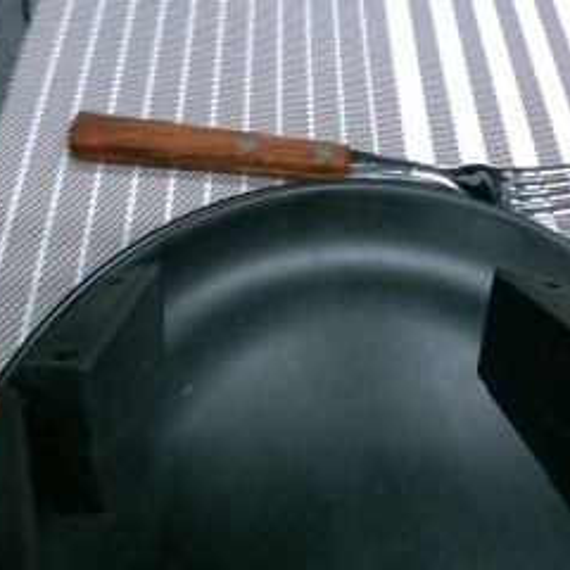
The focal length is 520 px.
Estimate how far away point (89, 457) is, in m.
0.070
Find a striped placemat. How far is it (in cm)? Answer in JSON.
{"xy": [507, 81], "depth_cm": 22.8}
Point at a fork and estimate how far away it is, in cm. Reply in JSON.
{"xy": [559, 188], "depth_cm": 20.2}
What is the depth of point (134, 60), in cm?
20.8
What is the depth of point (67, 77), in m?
0.200
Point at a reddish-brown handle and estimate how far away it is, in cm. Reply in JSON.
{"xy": [112, 138], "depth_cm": 17.8}
